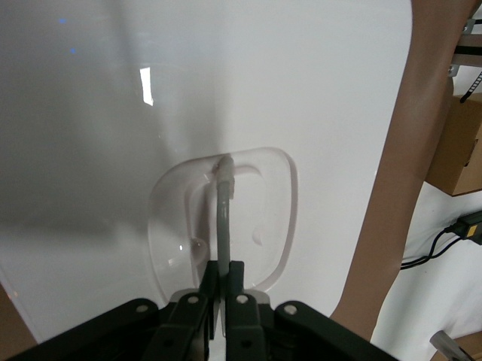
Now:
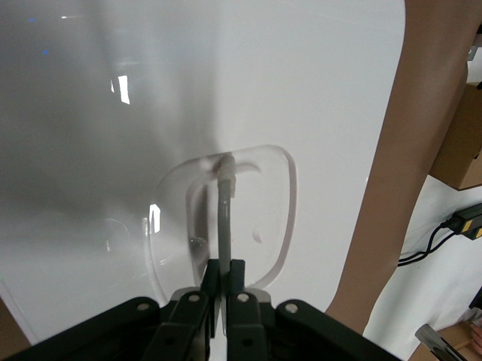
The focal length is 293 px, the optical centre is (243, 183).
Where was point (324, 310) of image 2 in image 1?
[328, 314]
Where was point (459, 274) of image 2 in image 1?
[472, 281]
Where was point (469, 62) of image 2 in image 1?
[454, 78]
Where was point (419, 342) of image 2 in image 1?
[436, 350]
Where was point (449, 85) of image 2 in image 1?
[435, 99]
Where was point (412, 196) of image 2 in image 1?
[409, 202]
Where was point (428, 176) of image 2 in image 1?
[424, 183]
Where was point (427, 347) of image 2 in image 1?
[444, 356]
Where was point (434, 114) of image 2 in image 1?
[423, 126]
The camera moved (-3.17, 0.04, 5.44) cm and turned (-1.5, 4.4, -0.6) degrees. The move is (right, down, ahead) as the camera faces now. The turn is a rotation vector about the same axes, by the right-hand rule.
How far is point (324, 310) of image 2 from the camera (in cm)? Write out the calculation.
Same point in image 1: (328, 314)
Lens distortion: small
With the camera's turn undone = (328, 314) rotated by (1.5, -4.4, 0.6) degrees = (302, 303)
Disparity in x = 302 - 324 = -22 px
Pixels from centre = 302 - 243 = 59 px
Depth = (focal length · move right - pixels from centre · move ahead) / disparity = (293 · (-3.17) - 59 · 5.44) / (-22) = (-928.81 - 320.96) / (-22) = -1249.77 / (-22) = 56.8 cm
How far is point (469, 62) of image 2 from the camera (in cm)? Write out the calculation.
Same point in image 1: (454, 78)
Lens distortion: small
With the camera's turn undone = (454, 78) rotated by (1.5, -4.4, 0.6) degrees = (424, 77)
Disparity in x = 424 - 469 = -45 px
Pixels from centre = 424 - 243 = 181 px
Depth = (focal length · move right - pixels from centre · move ahead) / disparity = (293 · (-3.17) - 181 · 5.44) / (-45) = (-928.81 - 984.64) / (-45) = -1913.45 / (-45) = 42.5 cm
